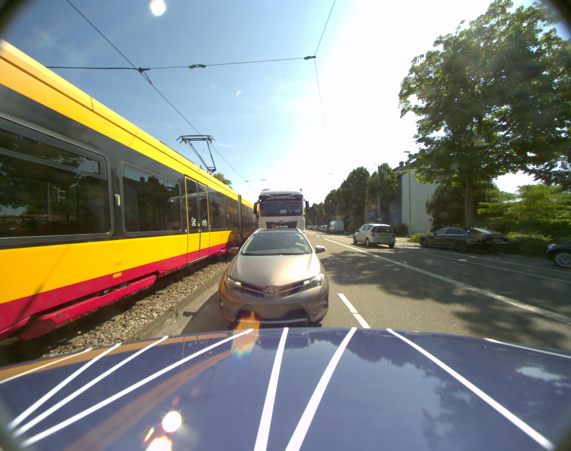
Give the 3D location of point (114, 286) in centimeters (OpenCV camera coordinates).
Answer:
(-273, 94, 319)

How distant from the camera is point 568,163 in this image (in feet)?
69.4

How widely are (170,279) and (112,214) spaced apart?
298 centimetres

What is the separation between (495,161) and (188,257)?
1686 cm

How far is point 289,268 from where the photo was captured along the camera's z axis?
349cm

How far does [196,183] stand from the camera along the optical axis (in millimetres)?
6106

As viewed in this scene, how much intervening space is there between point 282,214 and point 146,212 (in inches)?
262

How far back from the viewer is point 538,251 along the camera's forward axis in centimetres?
971

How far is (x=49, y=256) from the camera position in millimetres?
2304

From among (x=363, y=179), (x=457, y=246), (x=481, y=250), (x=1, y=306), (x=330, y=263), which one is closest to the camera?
(x=1, y=306)

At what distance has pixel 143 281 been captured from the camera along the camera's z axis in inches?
150

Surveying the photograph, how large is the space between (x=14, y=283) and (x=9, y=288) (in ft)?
0.18

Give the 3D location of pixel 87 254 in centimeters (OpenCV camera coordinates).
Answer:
(-276, 37, 278)

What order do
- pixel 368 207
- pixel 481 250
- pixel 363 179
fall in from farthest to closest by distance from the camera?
1. pixel 368 207
2. pixel 363 179
3. pixel 481 250

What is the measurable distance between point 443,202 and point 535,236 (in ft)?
31.2

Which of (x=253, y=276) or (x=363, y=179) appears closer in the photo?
(x=253, y=276)

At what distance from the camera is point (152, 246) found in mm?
4037

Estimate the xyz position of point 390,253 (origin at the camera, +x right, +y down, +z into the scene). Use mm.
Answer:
(5976, 1457, 11538)

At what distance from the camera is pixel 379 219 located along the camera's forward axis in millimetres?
31020

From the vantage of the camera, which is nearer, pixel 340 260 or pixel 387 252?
pixel 340 260

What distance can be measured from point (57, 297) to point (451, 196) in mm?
25479

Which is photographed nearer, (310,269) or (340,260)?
(310,269)

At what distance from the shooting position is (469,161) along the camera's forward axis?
42.9 ft
